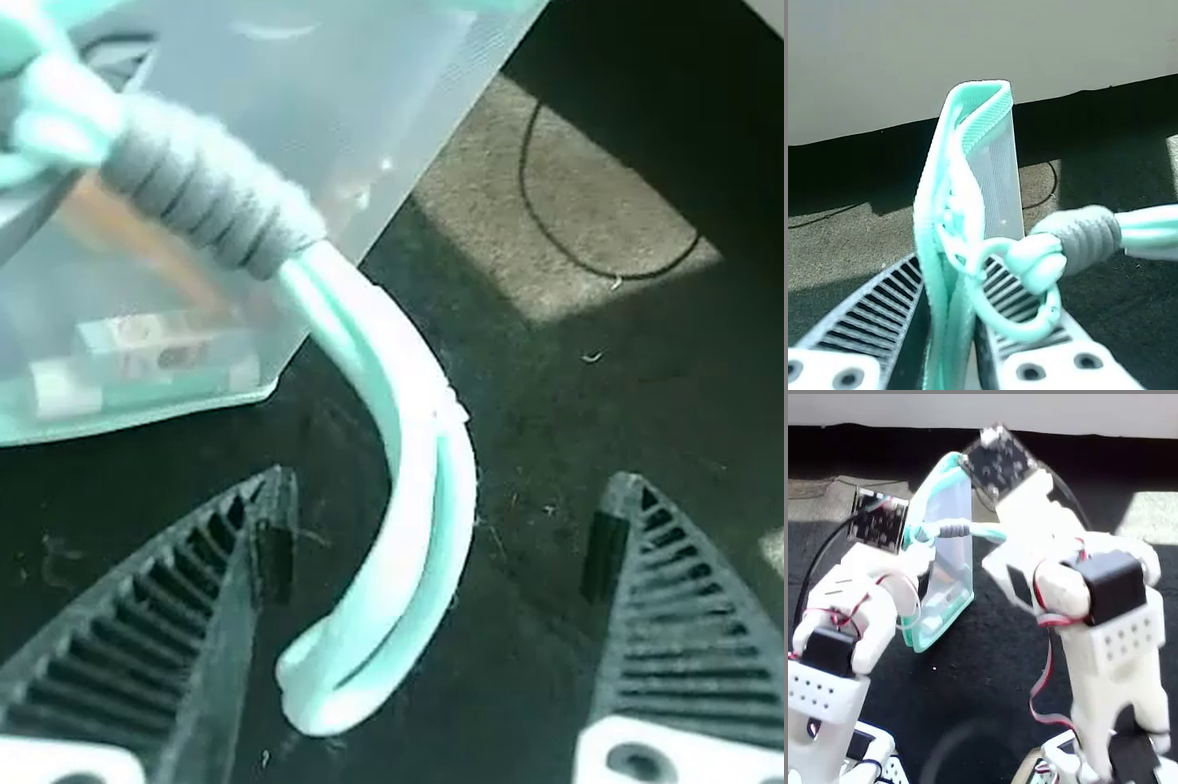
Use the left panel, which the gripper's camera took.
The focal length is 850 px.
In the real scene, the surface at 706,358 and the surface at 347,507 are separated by 18.8 centimeters, point to point.
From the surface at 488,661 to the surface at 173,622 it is 28.2 centimeters.
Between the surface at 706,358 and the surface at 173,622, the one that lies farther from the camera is the surface at 706,358.
